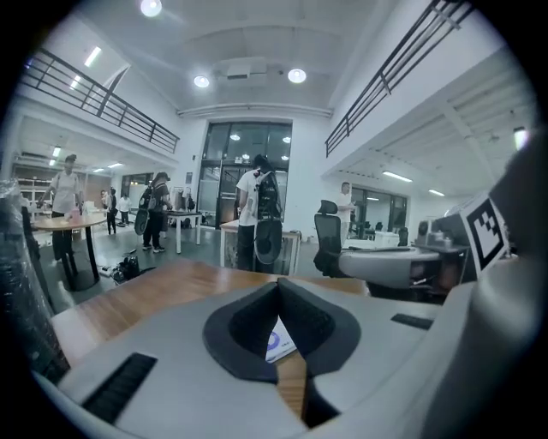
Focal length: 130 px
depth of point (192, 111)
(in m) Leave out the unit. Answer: 3.67
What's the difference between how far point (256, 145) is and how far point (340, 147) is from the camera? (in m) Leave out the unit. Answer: 1.52
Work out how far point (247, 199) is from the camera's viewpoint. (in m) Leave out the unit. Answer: 1.26
